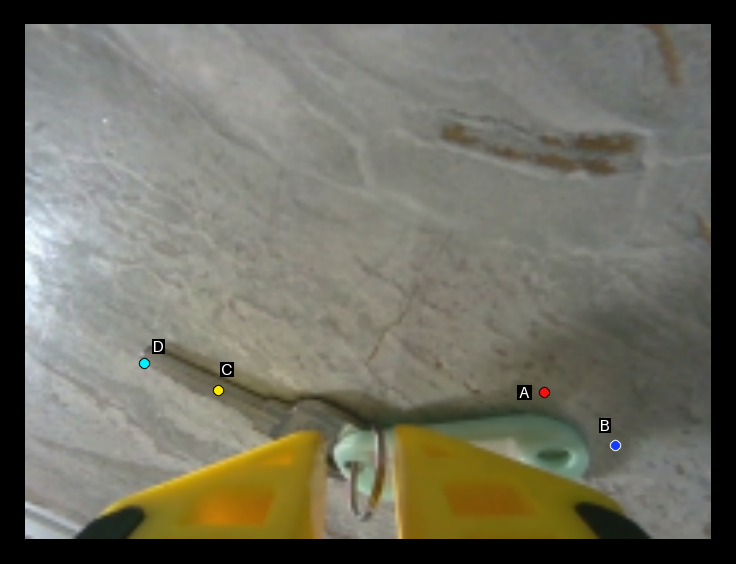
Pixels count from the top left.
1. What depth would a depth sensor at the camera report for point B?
About 9.0 centimeters
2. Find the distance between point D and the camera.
About 10.7 centimeters
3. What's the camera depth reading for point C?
About 10.6 centimeters
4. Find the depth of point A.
About 8.6 centimeters
